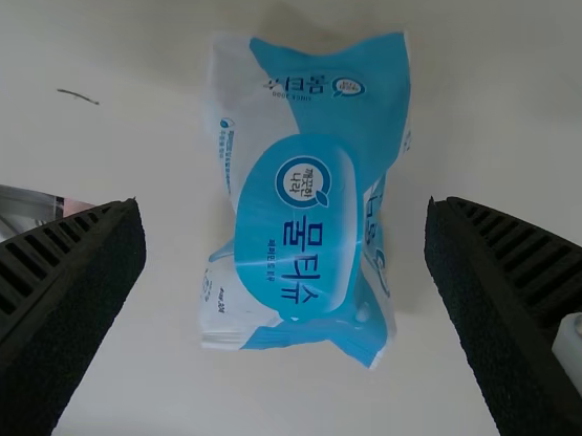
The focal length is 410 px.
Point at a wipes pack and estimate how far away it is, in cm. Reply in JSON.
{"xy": [307, 129], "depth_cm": 15.3}
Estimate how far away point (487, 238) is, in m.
0.09
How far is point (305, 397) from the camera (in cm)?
23.2
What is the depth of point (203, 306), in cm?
17.9
